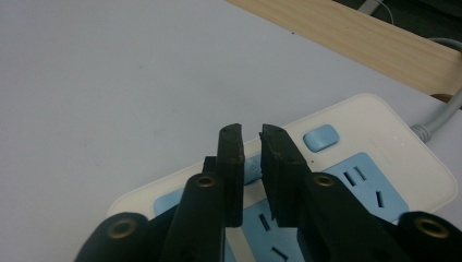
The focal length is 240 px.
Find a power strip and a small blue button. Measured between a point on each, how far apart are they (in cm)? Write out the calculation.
Power strip: at (356, 143), depth ≈ 12.7 cm
Small blue button: at (321, 138), depth ≈ 12.7 cm
Difference across the image ≈ 1.9 cm
Depth difference = 12.7 − 12.7 = 0.0 cm
Straight-line distance = √(difference across the image² + depth difference²) = √(1.9² + 0.0²) = 1.9 cm
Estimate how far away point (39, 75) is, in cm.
19.0
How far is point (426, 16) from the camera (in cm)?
109.3
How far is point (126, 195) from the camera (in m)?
0.095
